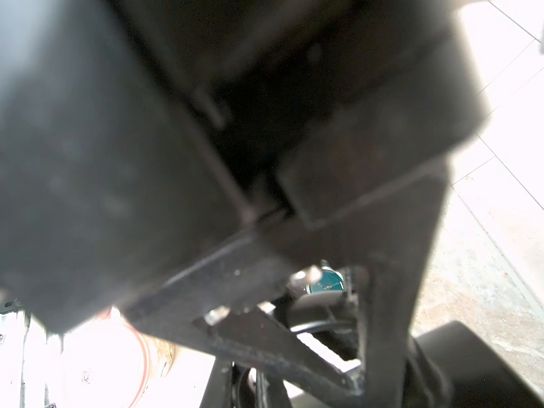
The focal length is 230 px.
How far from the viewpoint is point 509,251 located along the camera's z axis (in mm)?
462

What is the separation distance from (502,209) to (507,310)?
6.47 inches

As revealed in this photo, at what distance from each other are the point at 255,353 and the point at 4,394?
1.451 ft

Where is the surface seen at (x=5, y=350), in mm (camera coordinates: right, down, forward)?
(-374, 190, 264)

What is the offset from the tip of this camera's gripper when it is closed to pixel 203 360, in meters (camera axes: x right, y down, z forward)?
(-0.085, 0.150, 0.211)

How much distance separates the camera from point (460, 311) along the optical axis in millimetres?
392

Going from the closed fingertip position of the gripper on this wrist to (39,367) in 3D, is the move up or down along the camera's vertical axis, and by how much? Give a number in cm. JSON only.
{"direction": "down", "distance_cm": 15.4}

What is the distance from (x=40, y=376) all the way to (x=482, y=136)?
791 millimetres

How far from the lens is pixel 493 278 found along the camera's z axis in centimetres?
42.6

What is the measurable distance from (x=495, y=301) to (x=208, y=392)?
0.522 m

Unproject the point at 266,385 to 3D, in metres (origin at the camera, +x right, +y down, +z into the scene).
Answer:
(-0.002, 0.051, 0.065)

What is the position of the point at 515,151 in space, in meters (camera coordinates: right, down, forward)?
(0.394, -0.079, 0.433)

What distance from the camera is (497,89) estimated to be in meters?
0.438

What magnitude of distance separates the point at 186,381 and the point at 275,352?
31.6 centimetres

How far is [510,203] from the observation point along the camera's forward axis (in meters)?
0.451

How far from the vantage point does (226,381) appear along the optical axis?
65mm

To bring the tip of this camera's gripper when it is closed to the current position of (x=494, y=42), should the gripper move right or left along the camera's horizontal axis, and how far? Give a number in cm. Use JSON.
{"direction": "right", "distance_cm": 36.2}

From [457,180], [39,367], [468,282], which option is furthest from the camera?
[457,180]

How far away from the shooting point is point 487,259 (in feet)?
1.446

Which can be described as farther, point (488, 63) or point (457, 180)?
point (457, 180)

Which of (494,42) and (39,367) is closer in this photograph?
(39,367)

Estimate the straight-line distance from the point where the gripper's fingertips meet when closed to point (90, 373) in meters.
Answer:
0.204

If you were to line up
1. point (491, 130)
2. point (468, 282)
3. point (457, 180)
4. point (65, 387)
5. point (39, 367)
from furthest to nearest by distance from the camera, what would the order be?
point (457, 180) > point (491, 130) > point (468, 282) > point (39, 367) > point (65, 387)

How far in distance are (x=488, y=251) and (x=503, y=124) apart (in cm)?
20.2

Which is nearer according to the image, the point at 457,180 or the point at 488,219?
the point at 488,219

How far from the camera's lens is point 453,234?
1.486 feet

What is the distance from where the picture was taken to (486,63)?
0.445m
